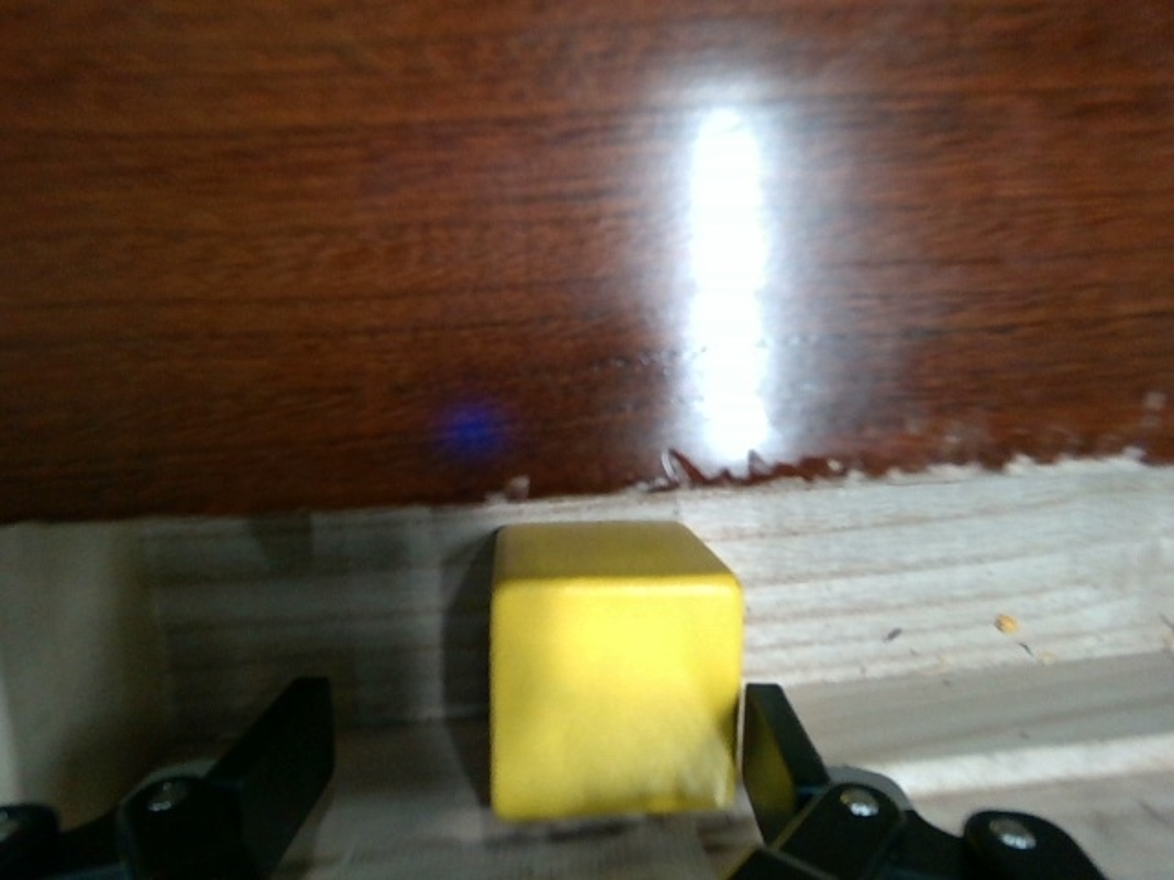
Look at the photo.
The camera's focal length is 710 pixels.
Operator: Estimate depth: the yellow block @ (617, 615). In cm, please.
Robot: ~13.8 centimetres
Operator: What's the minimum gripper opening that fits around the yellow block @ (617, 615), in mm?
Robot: ~49 millimetres
